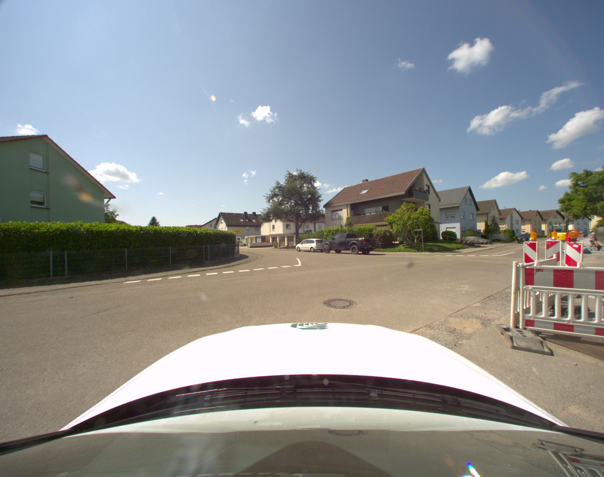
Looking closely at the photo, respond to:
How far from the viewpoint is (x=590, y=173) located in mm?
24464

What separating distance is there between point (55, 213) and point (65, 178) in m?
3.05

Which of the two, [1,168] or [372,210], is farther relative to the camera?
[372,210]

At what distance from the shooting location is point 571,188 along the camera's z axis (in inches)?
910

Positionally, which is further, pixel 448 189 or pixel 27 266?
pixel 448 189

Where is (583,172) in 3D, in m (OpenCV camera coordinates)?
(30.35, -7.05, 24.75)

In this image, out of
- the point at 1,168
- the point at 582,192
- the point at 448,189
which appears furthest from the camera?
the point at 448,189

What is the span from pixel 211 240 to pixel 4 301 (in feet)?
34.1

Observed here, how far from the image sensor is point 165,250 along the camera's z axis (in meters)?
13.3

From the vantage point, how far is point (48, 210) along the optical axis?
17.4 metres

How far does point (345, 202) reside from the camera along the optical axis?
34.0m

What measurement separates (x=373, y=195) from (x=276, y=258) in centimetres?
1825

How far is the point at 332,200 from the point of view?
3822 cm

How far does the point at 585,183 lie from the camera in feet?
71.7

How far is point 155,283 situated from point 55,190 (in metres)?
17.7

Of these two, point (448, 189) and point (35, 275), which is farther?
point (448, 189)

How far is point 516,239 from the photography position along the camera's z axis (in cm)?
4668

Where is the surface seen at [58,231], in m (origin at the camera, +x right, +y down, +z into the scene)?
(-10.81, -0.24, 9.87)

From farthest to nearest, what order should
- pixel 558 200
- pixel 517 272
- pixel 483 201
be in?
pixel 483 201 → pixel 558 200 → pixel 517 272

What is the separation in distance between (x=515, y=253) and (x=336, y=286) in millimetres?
18196

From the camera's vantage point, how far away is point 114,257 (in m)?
11.3

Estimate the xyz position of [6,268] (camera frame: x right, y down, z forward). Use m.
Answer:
(-11.92, 1.23, 8.98)

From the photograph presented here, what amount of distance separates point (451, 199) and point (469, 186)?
4.83 metres
